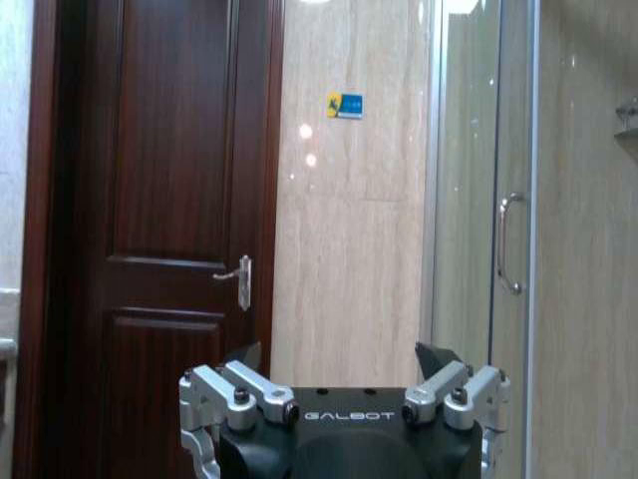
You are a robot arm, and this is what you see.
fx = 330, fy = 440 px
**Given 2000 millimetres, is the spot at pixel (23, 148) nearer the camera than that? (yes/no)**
yes

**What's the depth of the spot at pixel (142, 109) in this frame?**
About 1182 millimetres.

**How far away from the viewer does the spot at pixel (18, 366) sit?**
I'd say 1041 millimetres.

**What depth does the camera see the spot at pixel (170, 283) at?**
Looks like 1184 millimetres.

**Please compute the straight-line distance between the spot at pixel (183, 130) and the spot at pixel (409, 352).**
Roughly 1006 millimetres in a straight line.

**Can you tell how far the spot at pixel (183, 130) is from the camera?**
Somewhere near 1188 millimetres.

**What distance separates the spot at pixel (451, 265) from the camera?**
About 1083 millimetres.

